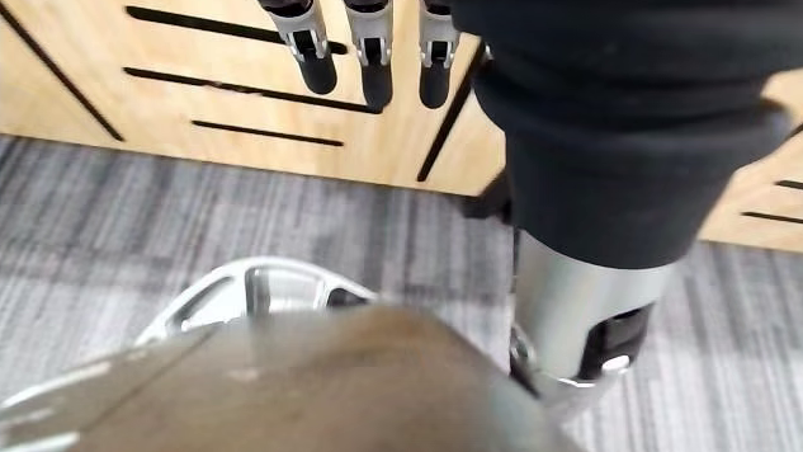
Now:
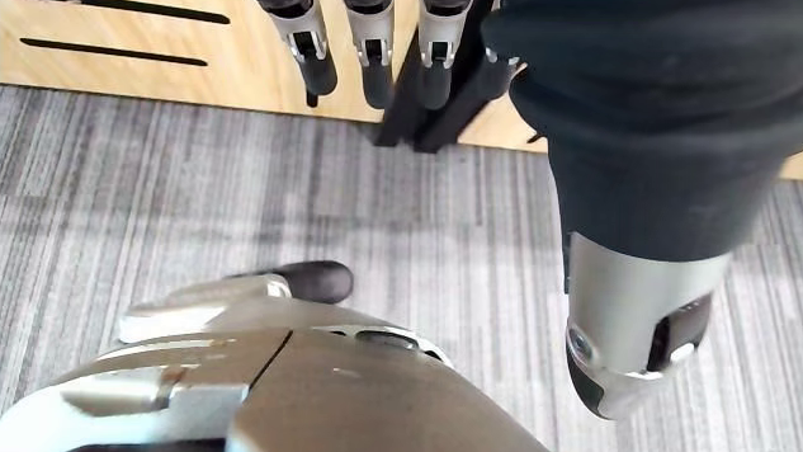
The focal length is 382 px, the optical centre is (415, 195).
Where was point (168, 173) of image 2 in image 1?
[280, 238]
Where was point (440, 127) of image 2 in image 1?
hidden
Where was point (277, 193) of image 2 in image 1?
[375, 261]
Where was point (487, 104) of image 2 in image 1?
hidden
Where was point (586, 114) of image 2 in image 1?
on the gripper
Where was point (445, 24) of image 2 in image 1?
on the gripper
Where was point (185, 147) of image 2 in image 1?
[296, 215]
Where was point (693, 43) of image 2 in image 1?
on the gripper
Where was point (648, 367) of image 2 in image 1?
on the gripper
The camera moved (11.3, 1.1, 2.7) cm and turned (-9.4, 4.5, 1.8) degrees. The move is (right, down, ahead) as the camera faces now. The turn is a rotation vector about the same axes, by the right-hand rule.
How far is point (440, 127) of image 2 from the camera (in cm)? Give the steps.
In image 1: hidden, so can't triangulate
Depth: about 62.8 cm
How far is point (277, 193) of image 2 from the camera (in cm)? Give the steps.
In image 1: (375, 261)
Lens distortion: small
Corrected for the turn = (375, 261) rotated by (9.4, -4.5, -1.8) degrees = (346, 200)
Shift in x = 346 - 277 = 69 px
Pixels from centre = 346 - 415 = -69 px
Depth = (focal length * move right - pixels from centre * move ahead) / shift = (382 * 11.3 - (-69) * 2.7) / 69 = (4316.6 - (-186.3)) / 69 = 4502.9 / 69 = 65.3 cm
